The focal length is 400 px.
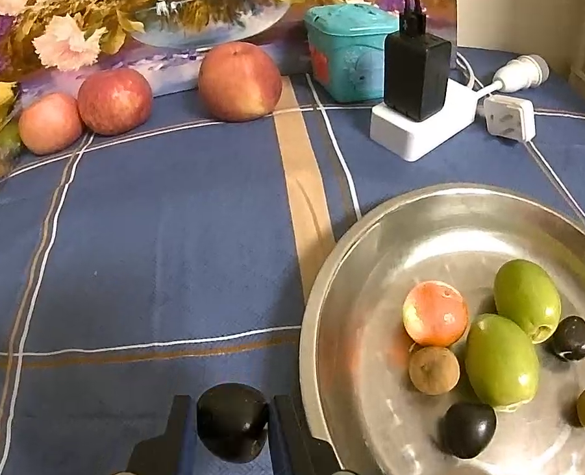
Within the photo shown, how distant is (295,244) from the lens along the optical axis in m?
0.255

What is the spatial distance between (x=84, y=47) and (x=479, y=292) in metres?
0.442

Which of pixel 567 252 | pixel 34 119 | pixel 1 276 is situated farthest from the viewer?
pixel 34 119

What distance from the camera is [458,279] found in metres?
0.236

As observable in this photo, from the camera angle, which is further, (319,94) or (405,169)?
(319,94)

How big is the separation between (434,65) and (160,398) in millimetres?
292

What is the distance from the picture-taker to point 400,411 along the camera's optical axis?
0.607ft

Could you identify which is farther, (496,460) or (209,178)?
(209,178)

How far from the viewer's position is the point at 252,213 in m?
0.274

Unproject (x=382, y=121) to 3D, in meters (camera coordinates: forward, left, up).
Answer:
(0.314, -0.076, 0.096)

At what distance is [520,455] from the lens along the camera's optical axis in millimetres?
163

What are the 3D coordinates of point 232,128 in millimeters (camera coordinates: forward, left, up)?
(352, 51, 101)

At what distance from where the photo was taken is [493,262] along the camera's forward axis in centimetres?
24.1

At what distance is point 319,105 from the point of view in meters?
0.369

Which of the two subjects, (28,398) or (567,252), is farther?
(567,252)

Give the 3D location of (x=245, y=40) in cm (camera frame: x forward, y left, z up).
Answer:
(39.5, 4.3, 21.7)

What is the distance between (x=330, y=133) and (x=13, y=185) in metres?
0.320

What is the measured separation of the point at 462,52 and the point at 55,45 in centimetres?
50.5

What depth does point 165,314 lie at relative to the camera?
0.228 meters

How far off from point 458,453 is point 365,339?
0.080m

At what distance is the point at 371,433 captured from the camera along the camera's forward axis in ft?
0.577

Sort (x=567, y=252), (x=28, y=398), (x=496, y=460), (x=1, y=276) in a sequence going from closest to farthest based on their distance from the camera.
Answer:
1. (x=496, y=460)
2. (x=28, y=398)
3. (x=567, y=252)
4. (x=1, y=276)

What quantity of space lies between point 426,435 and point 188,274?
17.0 cm
